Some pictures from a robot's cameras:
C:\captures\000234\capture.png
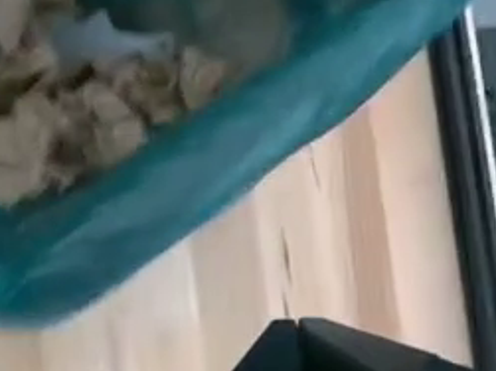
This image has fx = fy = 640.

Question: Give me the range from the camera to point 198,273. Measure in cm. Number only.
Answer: 37.0

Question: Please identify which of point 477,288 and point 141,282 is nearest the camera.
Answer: point 141,282

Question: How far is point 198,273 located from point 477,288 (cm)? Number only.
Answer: 19.2

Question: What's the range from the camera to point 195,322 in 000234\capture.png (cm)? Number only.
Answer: 36.4

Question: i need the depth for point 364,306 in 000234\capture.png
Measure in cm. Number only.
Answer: 40.3

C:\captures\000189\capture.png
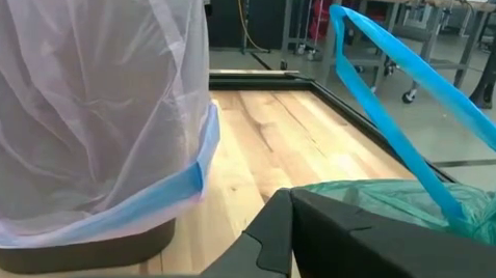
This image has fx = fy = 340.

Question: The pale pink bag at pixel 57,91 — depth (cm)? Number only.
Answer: 19.7

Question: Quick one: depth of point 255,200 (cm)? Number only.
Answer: 38.2

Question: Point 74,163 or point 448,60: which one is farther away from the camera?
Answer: point 448,60

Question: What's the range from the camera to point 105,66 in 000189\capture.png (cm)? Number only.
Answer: 19.8

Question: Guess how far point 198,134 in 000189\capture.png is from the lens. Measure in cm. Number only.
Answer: 23.8

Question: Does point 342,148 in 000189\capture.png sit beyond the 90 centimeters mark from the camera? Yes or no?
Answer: no

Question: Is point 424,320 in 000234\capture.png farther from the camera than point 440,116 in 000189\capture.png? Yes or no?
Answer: no

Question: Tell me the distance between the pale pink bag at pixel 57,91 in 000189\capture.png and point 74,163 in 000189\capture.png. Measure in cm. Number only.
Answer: 5.0

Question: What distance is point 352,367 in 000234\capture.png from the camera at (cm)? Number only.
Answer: 7.5

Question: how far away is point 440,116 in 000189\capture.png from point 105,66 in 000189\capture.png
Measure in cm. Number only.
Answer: 352.8

